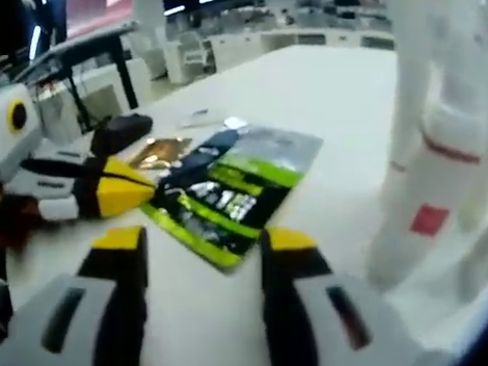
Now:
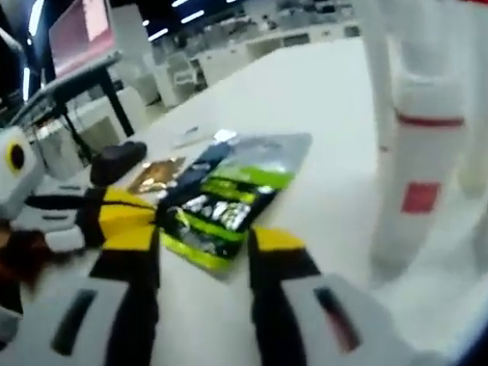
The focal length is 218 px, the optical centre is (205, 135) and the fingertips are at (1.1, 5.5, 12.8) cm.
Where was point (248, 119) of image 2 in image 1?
[259, 110]
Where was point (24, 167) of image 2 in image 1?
[24, 128]
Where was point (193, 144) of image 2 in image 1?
[201, 126]
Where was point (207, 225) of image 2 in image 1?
[211, 212]
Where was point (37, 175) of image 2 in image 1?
[36, 137]
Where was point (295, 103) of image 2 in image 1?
[308, 103]
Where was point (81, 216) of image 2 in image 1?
[78, 186]
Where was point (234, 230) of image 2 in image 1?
[238, 221]
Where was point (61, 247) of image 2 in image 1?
[54, 216]
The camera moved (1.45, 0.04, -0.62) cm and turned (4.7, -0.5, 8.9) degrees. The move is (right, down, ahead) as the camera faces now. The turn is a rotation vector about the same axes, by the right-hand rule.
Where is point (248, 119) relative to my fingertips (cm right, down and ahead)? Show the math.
In image 1: (259, 110)
Lens distortion: too large to triangulate
Estimated depth ≈ 32.2 cm
Right of the camera ≈ 6.5 cm
Down from the camera ≈ -2.5 cm
From the fingertips = (right, down, depth) - fingertips = (6.5, -2.5, 32.2) - (1.1, 5.5, 12.8) = (5.4, -8.0, 19.4) cm
Would the fingertips close on that exact spot? no
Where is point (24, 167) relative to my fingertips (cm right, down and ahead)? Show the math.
In image 1: (24, 128)
Lens distortion: too large to triangulate
Estimated depth ≈ 14.7 cm
Right of the camera ≈ -16.6 cm
Down from the camera ≈ 2.9 cm
From the fingertips = (right, down, depth) - fingertips = (-16.6, 2.9, 14.7) - (1.1, 5.5, 12.8) = (-17.7, -2.6, 1.9) cm
Would the fingertips close on that exact spot? no
